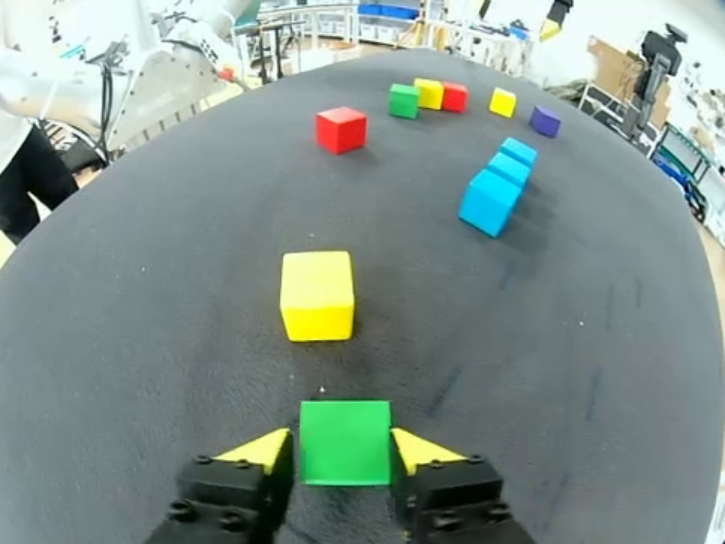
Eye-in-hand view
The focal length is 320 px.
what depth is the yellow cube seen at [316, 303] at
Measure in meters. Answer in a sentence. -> Measured from the camera, the yellow cube seen at [316, 303] is 0.127 m away.
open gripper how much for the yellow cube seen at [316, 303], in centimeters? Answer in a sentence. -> Measured across, the yellow cube seen at [316, 303] comes to 3.0 cm.
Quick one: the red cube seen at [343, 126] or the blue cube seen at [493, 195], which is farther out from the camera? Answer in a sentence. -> In this photo, of the blue cube seen at [493, 195] and the red cube seen at [343, 126], the more distant one is the red cube.
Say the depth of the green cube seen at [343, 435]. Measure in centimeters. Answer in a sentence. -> Relative to the camera, the green cube seen at [343, 435] sits at a depth of 10.2 cm.
